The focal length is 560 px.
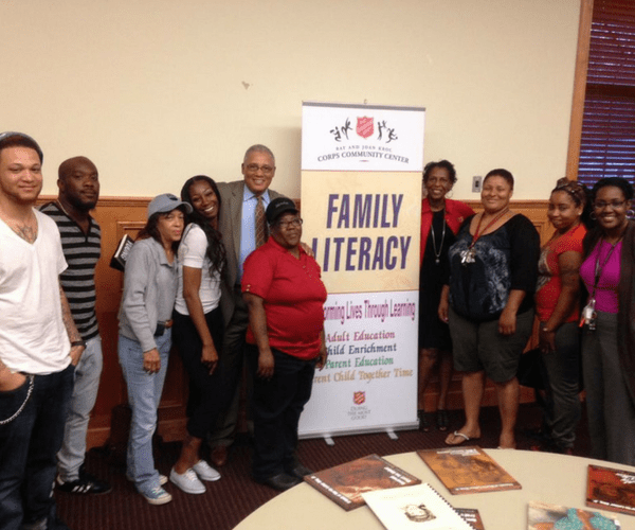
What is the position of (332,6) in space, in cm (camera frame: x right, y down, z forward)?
(9, -149, 322)

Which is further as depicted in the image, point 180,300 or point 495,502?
point 180,300

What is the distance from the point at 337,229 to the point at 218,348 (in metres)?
0.95

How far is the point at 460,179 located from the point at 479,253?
866 mm

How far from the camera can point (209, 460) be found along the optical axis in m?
2.96

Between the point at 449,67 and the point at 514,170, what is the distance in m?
0.81

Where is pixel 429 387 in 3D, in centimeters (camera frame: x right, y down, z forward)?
(73, 80, 367)

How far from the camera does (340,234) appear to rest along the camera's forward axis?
3.16m

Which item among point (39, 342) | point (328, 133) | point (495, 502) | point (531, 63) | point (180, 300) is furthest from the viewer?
point (531, 63)

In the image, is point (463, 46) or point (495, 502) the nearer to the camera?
point (495, 502)

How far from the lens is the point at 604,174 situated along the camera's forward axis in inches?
162

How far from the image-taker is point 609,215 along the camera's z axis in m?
2.40

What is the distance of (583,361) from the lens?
2600 millimetres

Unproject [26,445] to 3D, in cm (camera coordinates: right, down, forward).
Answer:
(-98, 61, 188)

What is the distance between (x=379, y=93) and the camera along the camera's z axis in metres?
3.40

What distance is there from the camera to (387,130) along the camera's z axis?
10.4ft

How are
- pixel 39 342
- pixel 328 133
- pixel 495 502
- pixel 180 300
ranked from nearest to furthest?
pixel 495 502 → pixel 39 342 → pixel 180 300 → pixel 328 133

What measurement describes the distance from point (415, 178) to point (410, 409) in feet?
4.52

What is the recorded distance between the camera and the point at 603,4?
3820mm

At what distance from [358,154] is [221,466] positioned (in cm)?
184

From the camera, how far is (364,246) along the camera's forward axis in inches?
126

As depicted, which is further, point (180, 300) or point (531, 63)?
point (531, 63)

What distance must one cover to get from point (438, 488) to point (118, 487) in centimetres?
182
